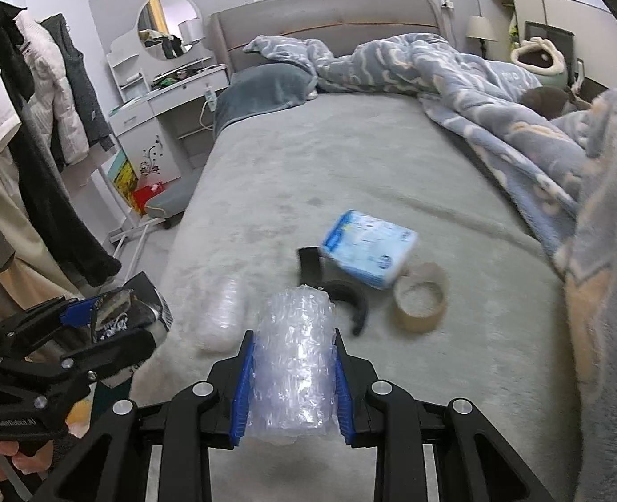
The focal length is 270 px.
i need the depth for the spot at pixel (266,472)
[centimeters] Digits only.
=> 12.9
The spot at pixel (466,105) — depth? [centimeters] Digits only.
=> 40.3
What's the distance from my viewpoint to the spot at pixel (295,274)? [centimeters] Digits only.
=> 26.0
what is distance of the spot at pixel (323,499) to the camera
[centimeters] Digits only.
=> 11.0
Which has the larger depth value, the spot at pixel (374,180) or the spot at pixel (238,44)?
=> spot at pixel (238,44)
